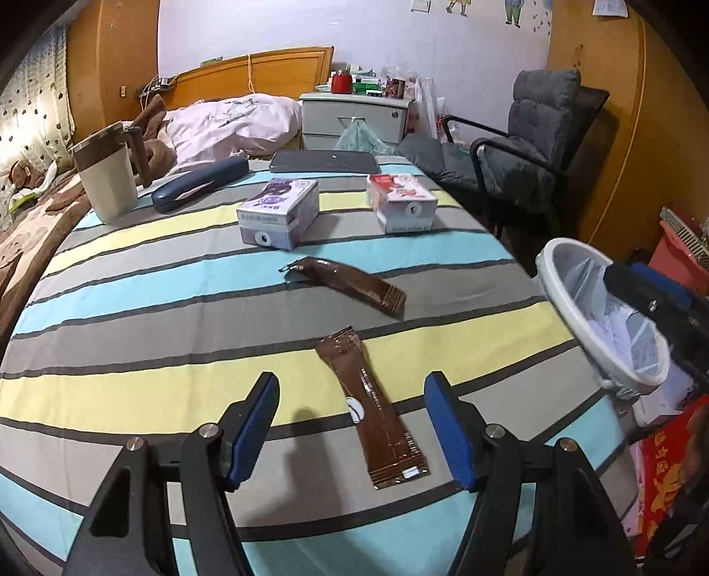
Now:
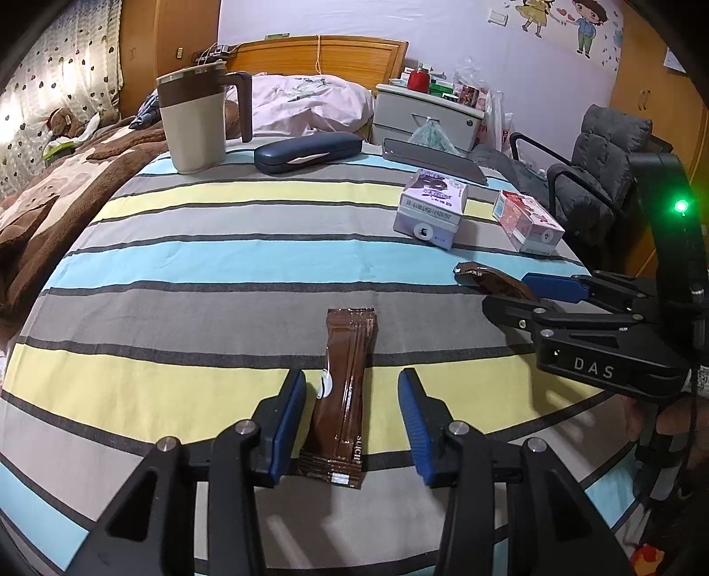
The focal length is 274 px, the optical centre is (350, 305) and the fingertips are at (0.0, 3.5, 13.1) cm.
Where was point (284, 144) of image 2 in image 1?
[176, 182]
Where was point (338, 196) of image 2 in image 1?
[209, 222]
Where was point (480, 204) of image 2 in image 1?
[346, 195]
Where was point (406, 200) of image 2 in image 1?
[240, 215]
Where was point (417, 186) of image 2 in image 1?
[258, 197]
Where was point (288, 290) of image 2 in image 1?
[146, 312]
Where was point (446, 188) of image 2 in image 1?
[288, 191]
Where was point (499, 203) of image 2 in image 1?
[368, 189]
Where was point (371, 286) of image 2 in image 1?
[203, 298]
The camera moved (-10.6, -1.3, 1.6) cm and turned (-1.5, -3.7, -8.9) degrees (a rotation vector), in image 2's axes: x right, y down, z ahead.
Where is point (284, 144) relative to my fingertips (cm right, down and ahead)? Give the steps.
Match in image 1: (176, 182)
Lens distortion: too large to triangulate
Estimated depth ≈ 26.4 cm
Right of the camera ≈ -7.5 cm
Down from the camera ≈ -18.3 cm
From the fingertips = (right, down, depth) - fingertips = (-7.5, -18.3, 26.4) - (0.0, 3.5, 13.1) = (-7.5, -21.8, 13.3) cm
Would closing now pinch that exact spot? no
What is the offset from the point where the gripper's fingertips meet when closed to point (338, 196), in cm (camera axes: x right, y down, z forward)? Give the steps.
Match in image 1: (209, 222)
Lens distortion: too large to triangulate
Estimated depth ≈ 24.2 cm
Right of the camera ≈ -1.2 cm
Down from the camera ≈ -10.2 cm
From the fingertips = (right, down, depth) - fingertips = (-1.2, -10.2, 24.2) - (0.0, 3.5, 13.1) = (-1.2, -13.7, 11.1) cm
Would closing now pinch that exact spot? no
